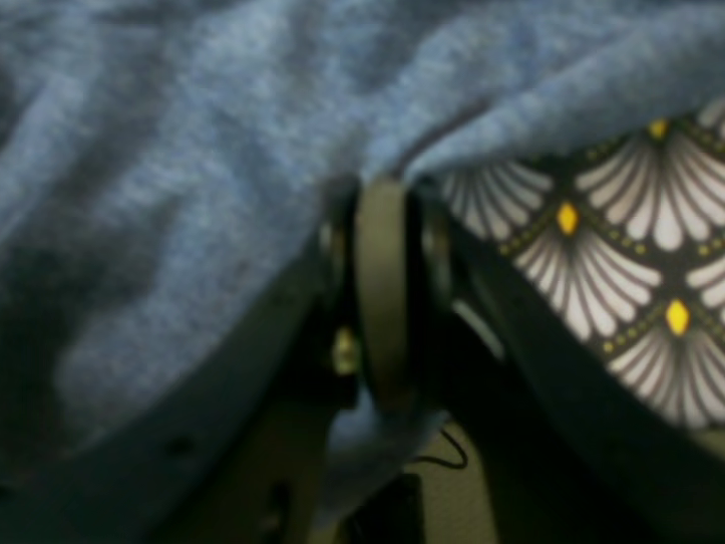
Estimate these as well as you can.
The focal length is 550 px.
| the spot at pixel [296, 150] depth from viewpoint | 11.1 cm. |
| can see the T-shirt | Yes. |
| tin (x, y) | No tin visible. |
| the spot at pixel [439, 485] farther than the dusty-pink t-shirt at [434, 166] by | No dusty-pink t-shirt visible. |
| range to the spot at pixel [701, 235] | 10.2 cm. |
